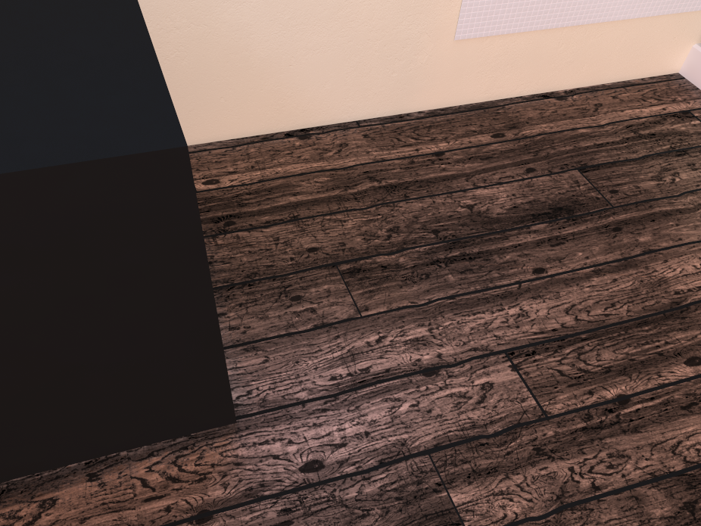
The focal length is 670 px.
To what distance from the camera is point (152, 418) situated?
4.46ft

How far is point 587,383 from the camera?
5.32 feet

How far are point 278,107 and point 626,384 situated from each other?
1.34 meters

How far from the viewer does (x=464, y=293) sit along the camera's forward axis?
1801mm

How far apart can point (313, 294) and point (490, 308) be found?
467 mm

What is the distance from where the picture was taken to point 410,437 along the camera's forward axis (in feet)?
4.91

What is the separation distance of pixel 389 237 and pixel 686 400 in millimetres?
869

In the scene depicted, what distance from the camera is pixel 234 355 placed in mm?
1620

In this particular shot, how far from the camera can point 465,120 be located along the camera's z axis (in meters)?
2.39

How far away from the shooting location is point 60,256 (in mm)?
929

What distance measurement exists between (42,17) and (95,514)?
939 mm

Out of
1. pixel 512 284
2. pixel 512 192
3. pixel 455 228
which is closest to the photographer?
pixel 512 284

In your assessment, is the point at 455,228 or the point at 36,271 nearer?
the point at 36,271

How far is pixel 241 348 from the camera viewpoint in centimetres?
164

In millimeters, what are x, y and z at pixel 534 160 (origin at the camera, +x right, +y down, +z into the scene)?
(610, -342, 2246)

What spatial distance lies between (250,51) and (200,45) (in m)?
0.15

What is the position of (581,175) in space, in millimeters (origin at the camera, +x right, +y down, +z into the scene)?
(752, -285, 2199)

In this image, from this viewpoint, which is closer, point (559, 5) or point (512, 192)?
point (512, 192)

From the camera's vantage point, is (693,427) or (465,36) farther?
(465,36)

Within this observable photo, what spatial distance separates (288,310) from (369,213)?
0.45m

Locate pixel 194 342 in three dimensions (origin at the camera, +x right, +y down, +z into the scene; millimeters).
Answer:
(-280, 142, 1194)

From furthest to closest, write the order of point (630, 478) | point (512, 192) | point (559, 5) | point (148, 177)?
1. point (559, 5)
2. point (512, 192)
3. point (630, 478)
4. point (148, 177)

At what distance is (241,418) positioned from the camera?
150 centimetres
